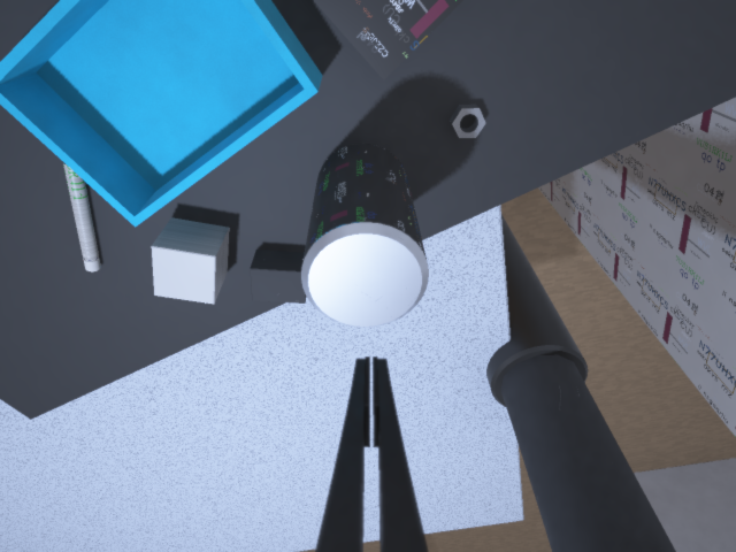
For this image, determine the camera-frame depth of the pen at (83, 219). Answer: roughly 13.2 inches
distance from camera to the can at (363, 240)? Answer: roughly 8.7 inches
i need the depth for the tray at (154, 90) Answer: roughly 11.5 inches
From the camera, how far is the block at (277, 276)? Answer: roughly 13.6 inches
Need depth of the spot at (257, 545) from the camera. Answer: roughly 24.9 inches
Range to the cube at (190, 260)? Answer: roughly 12.5 inches
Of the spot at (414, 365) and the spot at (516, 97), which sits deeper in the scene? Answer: the spot at (414, 365)
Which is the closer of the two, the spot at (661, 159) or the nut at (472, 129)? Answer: the nut at (472, 129)
